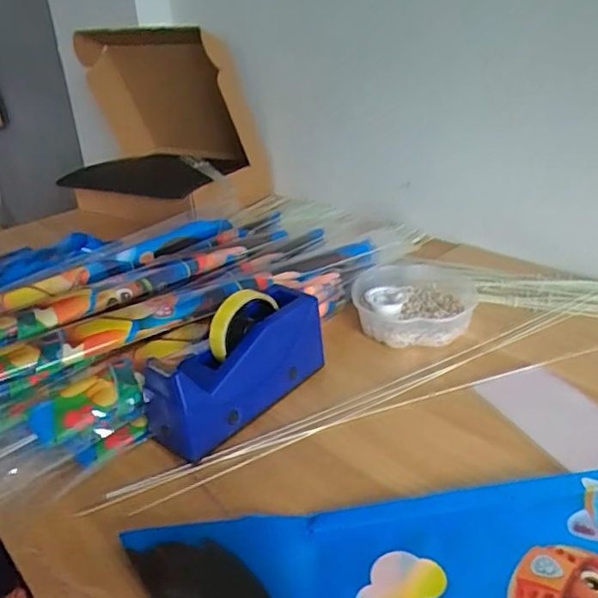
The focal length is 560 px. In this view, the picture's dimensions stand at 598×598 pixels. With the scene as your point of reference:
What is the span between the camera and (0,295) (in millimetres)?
706

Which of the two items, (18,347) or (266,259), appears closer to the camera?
(18,347)

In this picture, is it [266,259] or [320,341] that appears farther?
[266,259]

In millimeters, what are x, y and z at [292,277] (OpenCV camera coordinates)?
(-8, -27, 712)

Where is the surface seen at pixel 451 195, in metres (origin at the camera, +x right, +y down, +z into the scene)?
(0.465, -0.316, 1.716)

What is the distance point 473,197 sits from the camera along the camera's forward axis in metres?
1.73

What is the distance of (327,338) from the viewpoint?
71.4 cm

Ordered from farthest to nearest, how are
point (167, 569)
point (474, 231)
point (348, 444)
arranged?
point (474, 231)
point (348, 444)
point (167, 569)

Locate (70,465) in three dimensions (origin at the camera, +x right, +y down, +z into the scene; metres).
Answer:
(-0.216, 0.158, 0.534)

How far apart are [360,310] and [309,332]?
0.14 m

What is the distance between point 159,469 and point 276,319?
183 millimetres

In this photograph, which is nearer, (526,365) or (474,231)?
(526,365)

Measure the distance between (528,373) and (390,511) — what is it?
0.25 m

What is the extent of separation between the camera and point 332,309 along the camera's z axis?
0.77m

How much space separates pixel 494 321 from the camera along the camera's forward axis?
2.376 ft

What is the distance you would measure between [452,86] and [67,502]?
135.3cm

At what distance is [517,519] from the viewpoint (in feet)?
1.48

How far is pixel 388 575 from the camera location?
0.42m

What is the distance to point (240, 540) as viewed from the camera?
44.8 centimetres

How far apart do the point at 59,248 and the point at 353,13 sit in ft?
2.28

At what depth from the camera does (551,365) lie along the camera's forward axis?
623 millimetres

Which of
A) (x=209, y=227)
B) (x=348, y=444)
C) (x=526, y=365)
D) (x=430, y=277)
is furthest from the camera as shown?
(x=209, y=227)

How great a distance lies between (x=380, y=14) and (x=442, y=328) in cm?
72.2
